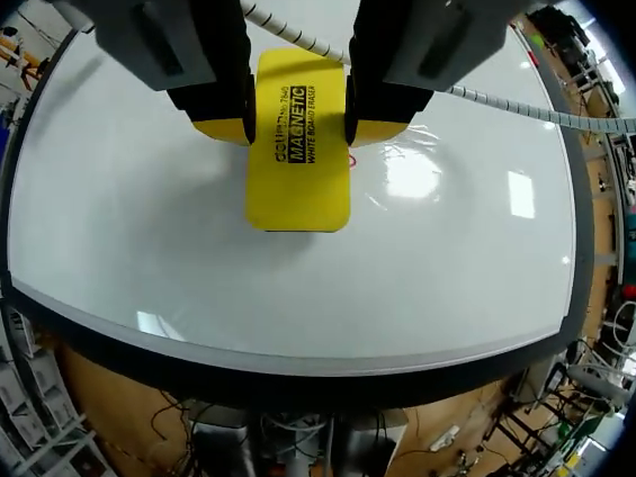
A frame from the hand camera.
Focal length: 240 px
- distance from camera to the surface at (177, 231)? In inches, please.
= 5.9
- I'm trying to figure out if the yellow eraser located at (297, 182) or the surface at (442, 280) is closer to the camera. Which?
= yellow eraser located at (297, 182)
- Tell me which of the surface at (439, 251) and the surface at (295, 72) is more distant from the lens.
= surface at (439, 251)
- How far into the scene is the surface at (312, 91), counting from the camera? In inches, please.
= 4.0
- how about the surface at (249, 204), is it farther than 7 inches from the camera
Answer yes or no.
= no
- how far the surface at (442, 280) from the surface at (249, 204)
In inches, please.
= 6.0
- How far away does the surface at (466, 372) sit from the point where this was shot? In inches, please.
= 6.8
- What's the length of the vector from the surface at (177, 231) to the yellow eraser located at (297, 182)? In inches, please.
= 4.1
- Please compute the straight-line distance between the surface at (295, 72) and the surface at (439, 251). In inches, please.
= 6.1
